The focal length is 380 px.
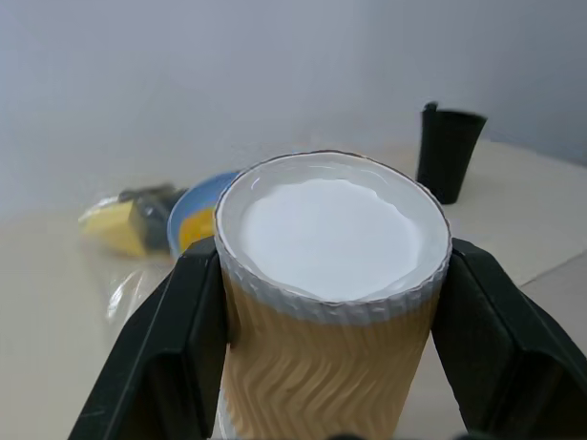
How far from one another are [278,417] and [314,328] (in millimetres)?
29

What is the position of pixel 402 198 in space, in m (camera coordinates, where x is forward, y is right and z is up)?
(0.097, 0.028, 0.006)

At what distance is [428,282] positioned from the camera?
73 millimetres

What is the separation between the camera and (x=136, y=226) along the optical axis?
38.8cm

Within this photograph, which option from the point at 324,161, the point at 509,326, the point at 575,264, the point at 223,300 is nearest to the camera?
the point at 509,326

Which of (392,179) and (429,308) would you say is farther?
(392,179)

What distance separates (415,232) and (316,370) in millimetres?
39

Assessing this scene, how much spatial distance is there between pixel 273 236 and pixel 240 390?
3.7 centimetres

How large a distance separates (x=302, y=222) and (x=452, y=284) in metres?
0.036

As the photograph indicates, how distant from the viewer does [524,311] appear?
0.064 meters

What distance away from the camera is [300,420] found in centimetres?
8.0

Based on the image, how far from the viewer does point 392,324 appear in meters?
0.071

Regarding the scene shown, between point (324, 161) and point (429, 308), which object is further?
point (324, 161)

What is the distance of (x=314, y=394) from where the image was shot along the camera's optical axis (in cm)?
7.6

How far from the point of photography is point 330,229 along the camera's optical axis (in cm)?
8.8

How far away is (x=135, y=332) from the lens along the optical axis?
6.2cm

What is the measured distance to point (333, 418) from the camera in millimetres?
79

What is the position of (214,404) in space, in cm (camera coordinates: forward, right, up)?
(7.1, -1.5, -3.5)

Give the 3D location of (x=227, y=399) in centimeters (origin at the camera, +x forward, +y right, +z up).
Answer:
(9.4, -1.7, -4.5)

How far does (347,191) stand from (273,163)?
0.070 feet

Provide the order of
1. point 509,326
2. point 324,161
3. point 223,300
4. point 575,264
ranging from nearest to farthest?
point 509,326
point 223,300
point 324,161
point 575,264

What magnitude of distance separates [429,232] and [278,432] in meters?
0.057

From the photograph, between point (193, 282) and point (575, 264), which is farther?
point (575, 264)
